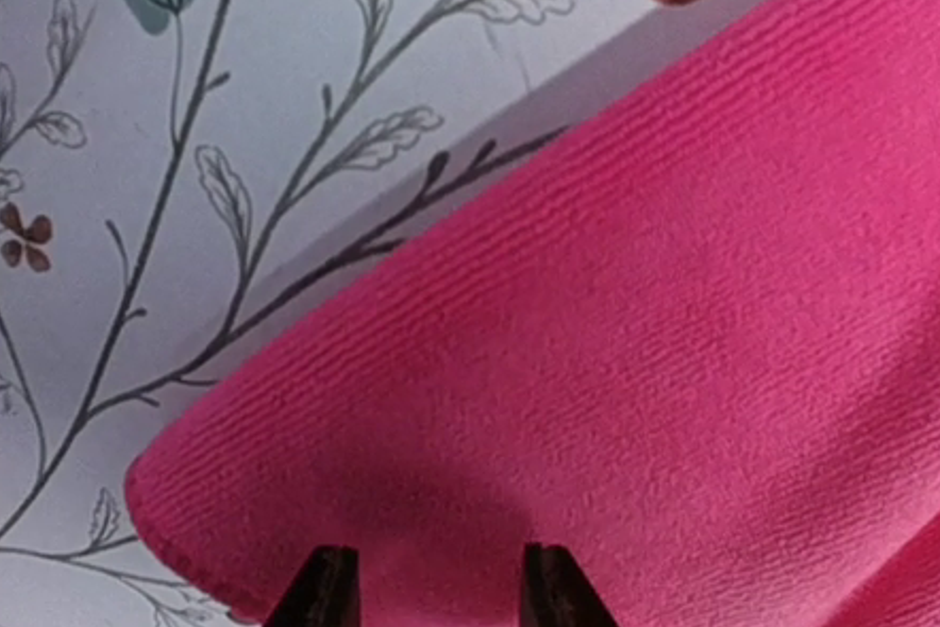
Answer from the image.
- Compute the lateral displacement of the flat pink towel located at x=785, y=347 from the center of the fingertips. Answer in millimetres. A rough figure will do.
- Probably 44 millimeters to the right.
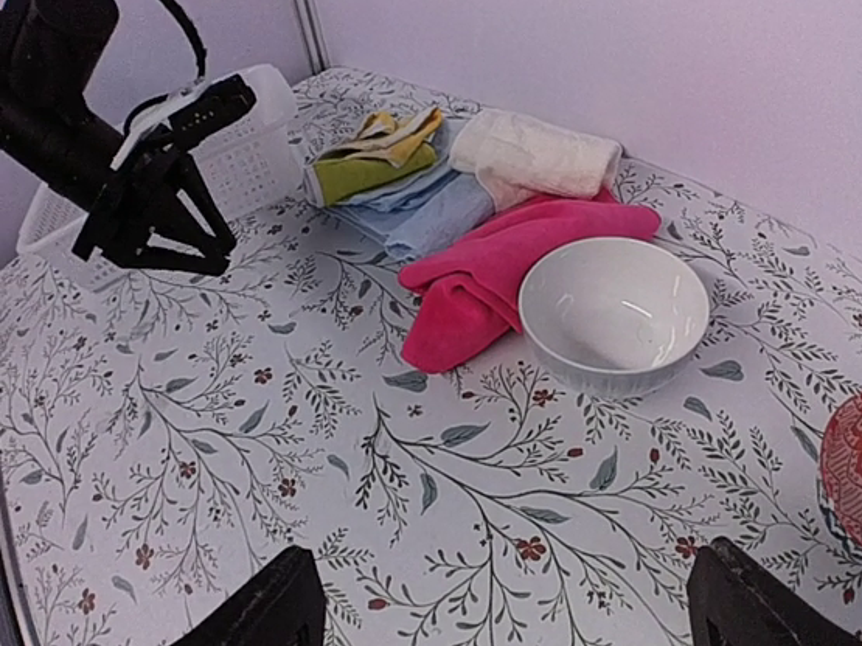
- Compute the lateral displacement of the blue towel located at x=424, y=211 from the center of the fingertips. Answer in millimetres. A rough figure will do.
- Probably 63 millimeters to the left.
